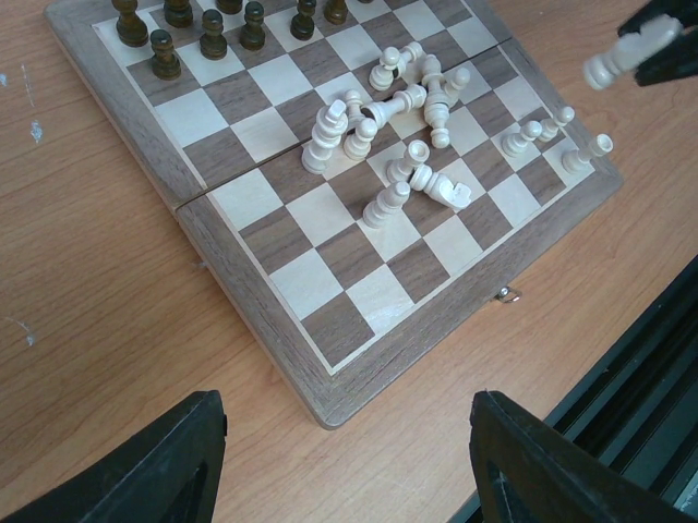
closer to camera: the point at (226, 228) or the point at (374, 76)?
point at (226, 228)
Work out which of the point at (346, 485) and the point at (530, 128) is closer to the camera.
point at (346, 485)
Looking at this photo, what's the depth of the point at (98, 95) in millimeters?
237
How far is the point at (374, 76) away from the point at (68, 85) in millimeters?
189
Let me know the depth of the point at (68, 85). Use millimeters.
256
Camera-to-point at (230, 405) range in millimeters?
231
